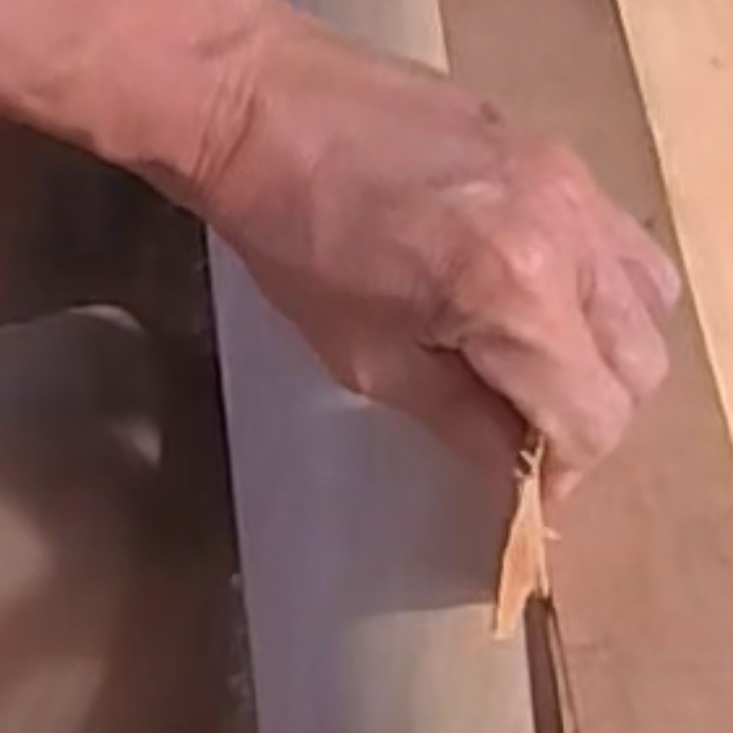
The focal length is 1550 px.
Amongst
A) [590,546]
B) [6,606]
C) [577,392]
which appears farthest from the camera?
[6,606]

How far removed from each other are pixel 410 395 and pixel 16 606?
17.5cm

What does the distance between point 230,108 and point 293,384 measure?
0.13 m

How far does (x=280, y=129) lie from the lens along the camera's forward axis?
358mm

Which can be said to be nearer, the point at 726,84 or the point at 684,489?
the point at 684,489

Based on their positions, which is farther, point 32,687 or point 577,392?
point 32,687

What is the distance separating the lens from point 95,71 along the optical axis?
34.7 cm

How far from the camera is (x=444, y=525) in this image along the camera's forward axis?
1.417 ft

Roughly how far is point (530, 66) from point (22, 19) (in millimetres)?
201

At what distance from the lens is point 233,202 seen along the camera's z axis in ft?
1.19

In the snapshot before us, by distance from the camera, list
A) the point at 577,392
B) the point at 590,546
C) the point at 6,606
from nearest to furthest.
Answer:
the point at 577,392
the point at 590,546
the point at 6,606

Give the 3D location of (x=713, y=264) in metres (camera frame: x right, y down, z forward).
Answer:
(0.102, -0.030, 0.462)

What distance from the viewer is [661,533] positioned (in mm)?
416

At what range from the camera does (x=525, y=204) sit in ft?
1.16

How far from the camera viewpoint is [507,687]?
40.5cm

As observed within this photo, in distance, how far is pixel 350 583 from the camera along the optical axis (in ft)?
1.45

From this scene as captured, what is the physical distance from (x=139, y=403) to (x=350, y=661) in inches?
5.50

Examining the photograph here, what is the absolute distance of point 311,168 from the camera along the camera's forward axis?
14.06 inches

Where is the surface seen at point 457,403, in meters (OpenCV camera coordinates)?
(0.023, 0.009, 0.388)

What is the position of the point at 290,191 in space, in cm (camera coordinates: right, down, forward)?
(-1.8, -4.0, 35.7)

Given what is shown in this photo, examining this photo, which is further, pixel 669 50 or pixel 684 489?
pixel 669 50

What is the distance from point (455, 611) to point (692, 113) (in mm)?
179

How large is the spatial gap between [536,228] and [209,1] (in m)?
0.09
